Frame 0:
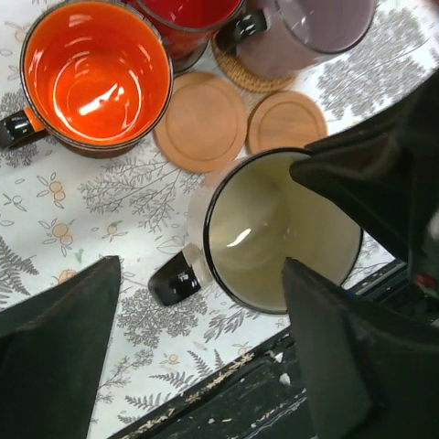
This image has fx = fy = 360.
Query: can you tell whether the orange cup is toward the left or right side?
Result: left
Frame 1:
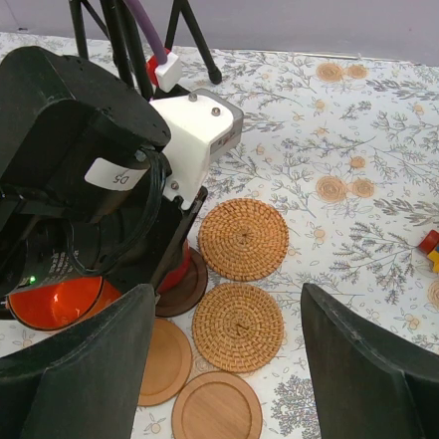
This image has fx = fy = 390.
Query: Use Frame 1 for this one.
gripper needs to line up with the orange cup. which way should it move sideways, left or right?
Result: left
